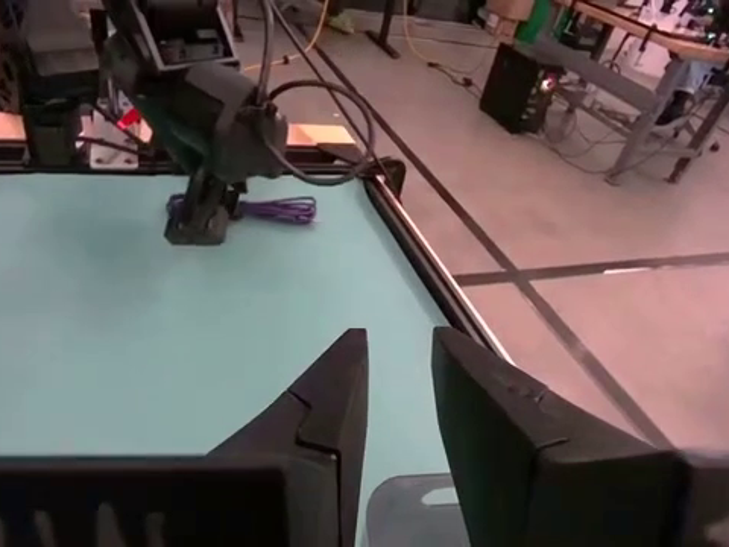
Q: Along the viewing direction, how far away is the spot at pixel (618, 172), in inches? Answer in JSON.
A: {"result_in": 121.5}
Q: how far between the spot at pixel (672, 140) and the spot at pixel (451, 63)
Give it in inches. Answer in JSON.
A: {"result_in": 77.4}
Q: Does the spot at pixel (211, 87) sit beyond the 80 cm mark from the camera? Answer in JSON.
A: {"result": false}
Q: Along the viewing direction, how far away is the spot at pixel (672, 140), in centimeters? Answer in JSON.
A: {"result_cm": 321.2}
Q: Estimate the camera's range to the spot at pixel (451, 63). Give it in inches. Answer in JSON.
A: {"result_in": 171.5}
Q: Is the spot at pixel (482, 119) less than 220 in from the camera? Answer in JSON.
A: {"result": true}
